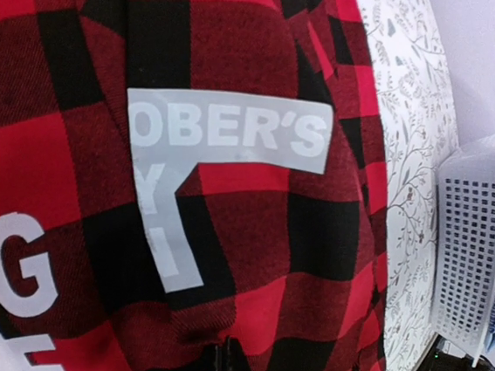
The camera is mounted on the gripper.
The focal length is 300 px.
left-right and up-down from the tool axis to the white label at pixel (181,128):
1.5 centimeters to the left and 6.5 centimeters up
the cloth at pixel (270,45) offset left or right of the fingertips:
1.9 centimeters to the right
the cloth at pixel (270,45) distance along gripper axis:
6.0 centimeters
